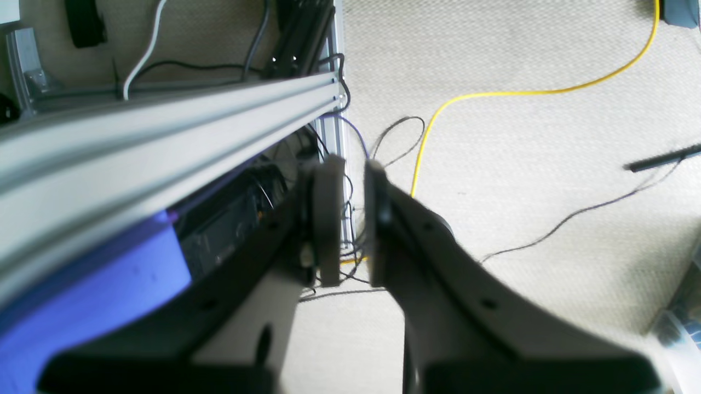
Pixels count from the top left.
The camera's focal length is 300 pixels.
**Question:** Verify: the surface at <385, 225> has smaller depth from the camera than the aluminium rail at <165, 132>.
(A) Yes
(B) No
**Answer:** (A)

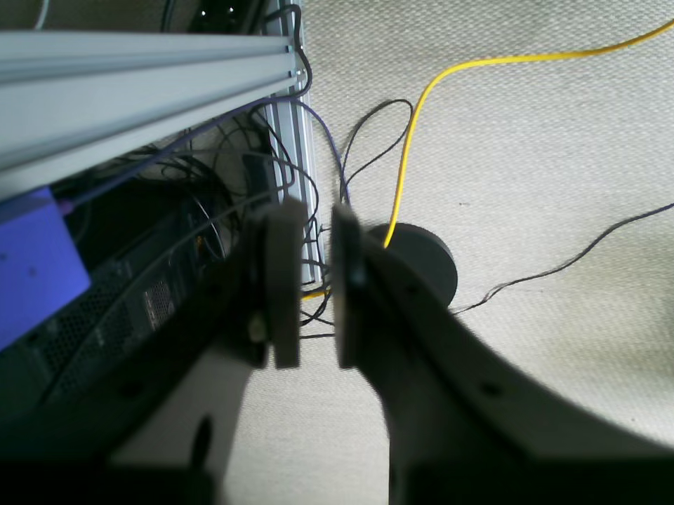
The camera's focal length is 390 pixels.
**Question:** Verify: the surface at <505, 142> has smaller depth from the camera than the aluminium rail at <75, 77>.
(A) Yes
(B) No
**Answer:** (B)

